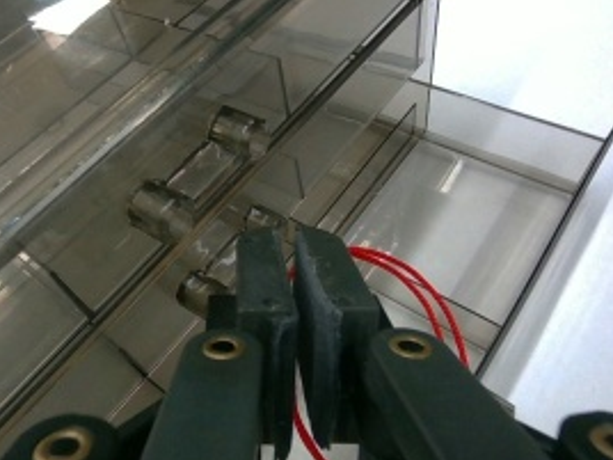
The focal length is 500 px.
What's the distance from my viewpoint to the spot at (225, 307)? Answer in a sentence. From the lens, the spot at (225, 307) is about 0.089 meters away.
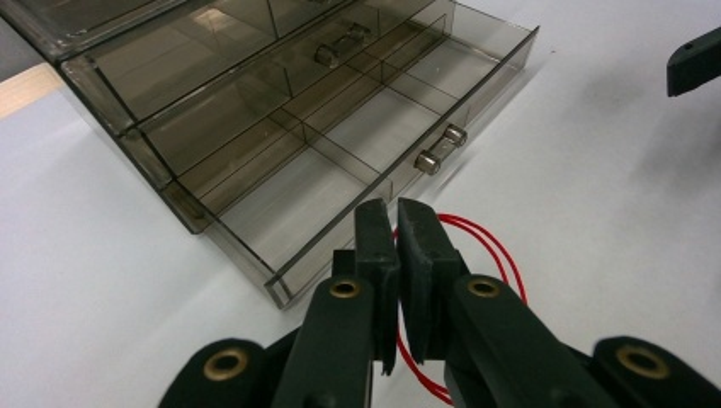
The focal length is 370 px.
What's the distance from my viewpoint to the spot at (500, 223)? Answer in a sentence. From the lens, the spot at (500, 223) is about 0.193 meters away.
